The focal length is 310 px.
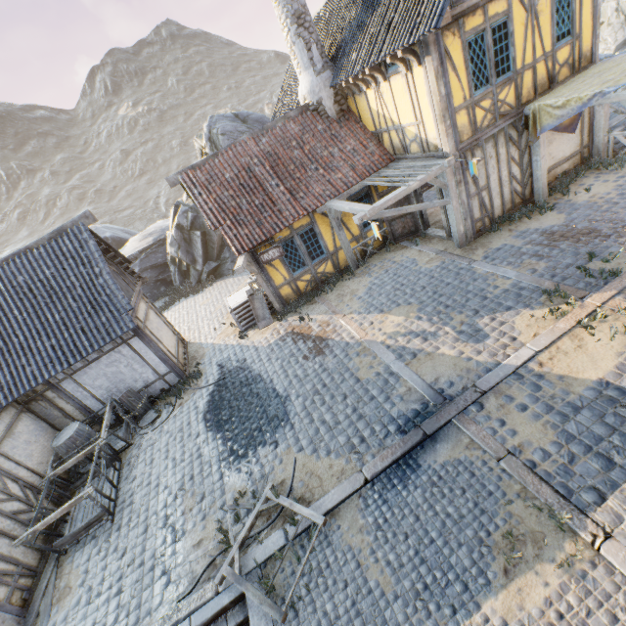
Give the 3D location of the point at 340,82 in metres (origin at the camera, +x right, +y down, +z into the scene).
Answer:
(0.94, -7.74, 10.52)

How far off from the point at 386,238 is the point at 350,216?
1.92m

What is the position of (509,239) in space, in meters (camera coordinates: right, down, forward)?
(6.11, -2.30, 9.75)

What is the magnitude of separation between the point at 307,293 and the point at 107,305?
668 centimetres

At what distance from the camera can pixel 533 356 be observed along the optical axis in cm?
636

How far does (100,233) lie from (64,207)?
4088cm

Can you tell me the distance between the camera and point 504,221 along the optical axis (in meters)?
10.4

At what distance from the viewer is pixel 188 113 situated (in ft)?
243

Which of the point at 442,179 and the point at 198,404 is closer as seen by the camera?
the point at 442,179

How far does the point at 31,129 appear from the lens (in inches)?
3009

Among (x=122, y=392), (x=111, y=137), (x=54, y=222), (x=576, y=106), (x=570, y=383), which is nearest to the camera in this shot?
(x=570, y=383)

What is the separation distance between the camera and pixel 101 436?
29.5 ft

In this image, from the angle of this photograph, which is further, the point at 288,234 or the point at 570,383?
the point at 288,234

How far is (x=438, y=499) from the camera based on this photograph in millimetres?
5191

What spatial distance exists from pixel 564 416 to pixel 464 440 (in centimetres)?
167

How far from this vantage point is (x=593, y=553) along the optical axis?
4.00 metres

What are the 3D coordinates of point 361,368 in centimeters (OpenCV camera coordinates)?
(127, 145, 820)

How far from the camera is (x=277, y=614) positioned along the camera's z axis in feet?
15.5

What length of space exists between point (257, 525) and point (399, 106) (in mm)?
11677

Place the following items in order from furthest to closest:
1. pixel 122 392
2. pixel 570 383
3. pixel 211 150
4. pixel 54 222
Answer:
pixel 54 222 > pixel 211 150 > pixel 122 392 > pixel 570 383

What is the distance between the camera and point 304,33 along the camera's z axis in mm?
10547

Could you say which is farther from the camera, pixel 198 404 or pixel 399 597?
pixel 198 404

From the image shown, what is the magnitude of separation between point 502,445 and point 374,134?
35.2ft
